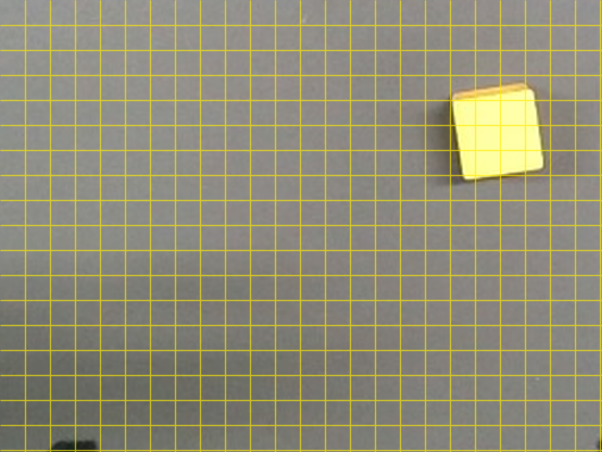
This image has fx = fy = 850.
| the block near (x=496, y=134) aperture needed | 5.4 centimeters |
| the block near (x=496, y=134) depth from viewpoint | 52.1 centimeters |
